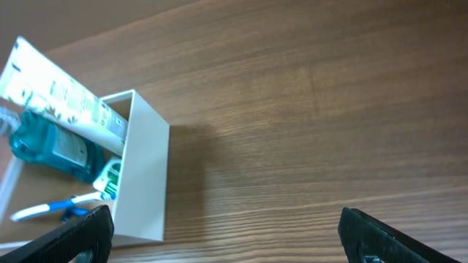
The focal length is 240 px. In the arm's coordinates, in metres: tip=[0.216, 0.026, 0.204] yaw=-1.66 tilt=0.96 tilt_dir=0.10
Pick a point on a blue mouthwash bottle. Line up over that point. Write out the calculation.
Blue mouthwash bottle: pixel (44, 145)
Going straight down, the gripper lands at: (278, 246)
Error right in the image ≈ -0.283 m
Error up in the image ≈ 0.115 m
Image right, in the arm's axes = (cos(yaw), sin(yaw)) = (cos(-1.66), sin(-1.66)) = (-0.089, -0.996)
Image up, in the arm's axes = (-sin(yaw), cos(yaw)) = (0.996, -0.089)
Move = error right · image right + error up · image up = -0.283 · (-0.089, -0.996) + 0.115 · (0.996, -0.089) = (0.140, 0.272) m
Goal = tip + move = (0.216, 0.026) + (0.140, 0.272) = (0.356, 0.298) m
Distance to move = √(0.140² + 0.272²) = 0.306 m
Lined up to begin with (within 0.02 m)? 0.306 ≥ 0.02, so no
